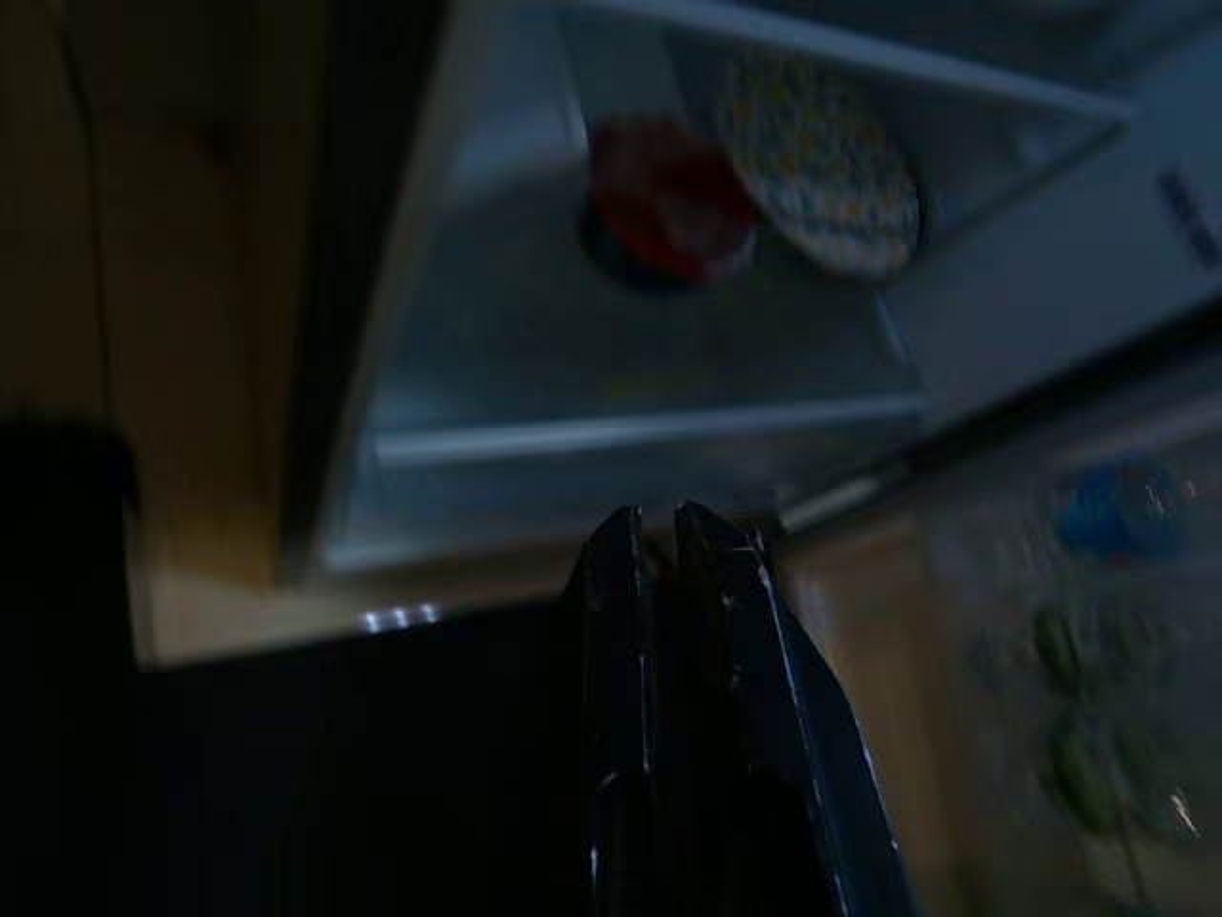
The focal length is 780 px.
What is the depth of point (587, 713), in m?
0.07
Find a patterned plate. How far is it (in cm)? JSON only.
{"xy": [821, 163], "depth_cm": 55.4}
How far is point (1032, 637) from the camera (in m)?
0.45
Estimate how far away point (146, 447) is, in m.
0.65
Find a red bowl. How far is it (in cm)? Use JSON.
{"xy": [669, 190], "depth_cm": 54.1}
